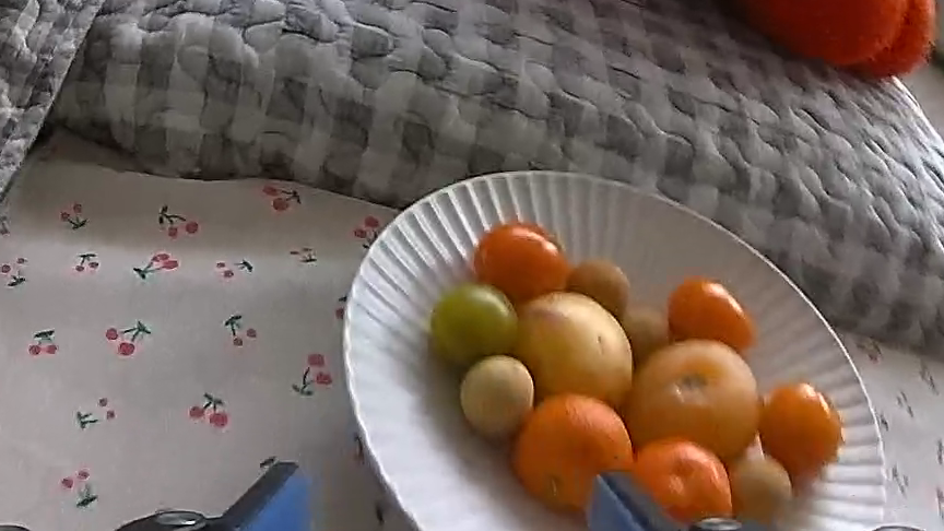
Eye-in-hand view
> If this picture were rotated 180 degrees, would the yellow-orange tomato at (799,425) end up to the left or right of the green fruit at (471,321)?
left
> The arm sets a ruler down so it separates the yellow-orange tomato at (799,425) from the green fruit at (471,321). Which side of the ruler is the yellow-orange tomato at (799,425) on in the image, left or right?
right
> Pushing the cherry-print cloth at (125,341) rightward: does that bring it nearer the image centre?
yes
> Where, left or right, would the cherry-print cloth at (125,341) be in a top-bottom flipped copy of the picture?
left
